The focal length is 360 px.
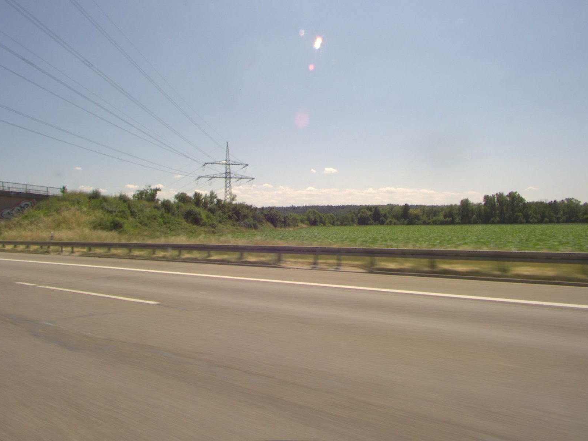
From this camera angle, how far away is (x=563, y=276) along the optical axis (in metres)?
10.1

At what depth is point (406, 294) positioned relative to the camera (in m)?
8.39

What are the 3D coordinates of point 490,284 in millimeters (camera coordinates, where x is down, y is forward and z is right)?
(1697, 10154, 5433)

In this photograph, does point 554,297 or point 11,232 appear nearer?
point 554,297

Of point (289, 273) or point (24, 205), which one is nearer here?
point (289, 273)

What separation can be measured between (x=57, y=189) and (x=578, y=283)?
176ft

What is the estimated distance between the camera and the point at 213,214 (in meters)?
73.5

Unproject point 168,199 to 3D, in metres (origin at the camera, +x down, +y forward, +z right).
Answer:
(-3.49, 60.78, -21.34)

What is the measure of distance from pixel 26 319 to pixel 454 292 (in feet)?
29.2

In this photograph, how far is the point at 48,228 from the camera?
123 feet

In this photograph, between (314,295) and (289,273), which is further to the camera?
(289,273)

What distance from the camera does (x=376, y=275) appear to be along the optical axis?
12.0 metres

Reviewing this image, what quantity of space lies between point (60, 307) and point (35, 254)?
2055 centimetres

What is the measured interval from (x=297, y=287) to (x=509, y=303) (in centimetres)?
474

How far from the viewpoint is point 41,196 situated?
1757 inches

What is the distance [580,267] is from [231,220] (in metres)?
69.9

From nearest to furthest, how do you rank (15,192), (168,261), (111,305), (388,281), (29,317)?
(29,317) < (111,305) < (388,281) < (168,261) < (15,192)

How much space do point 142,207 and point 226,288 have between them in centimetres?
5066

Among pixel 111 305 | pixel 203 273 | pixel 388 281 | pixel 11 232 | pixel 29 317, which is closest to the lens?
pixel 29 317

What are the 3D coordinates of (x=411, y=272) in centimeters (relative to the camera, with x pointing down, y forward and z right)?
(162, 1190, 383)

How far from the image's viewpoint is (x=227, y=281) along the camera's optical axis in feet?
35.2

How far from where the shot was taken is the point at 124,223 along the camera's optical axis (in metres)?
40.8

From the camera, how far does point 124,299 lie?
785cm
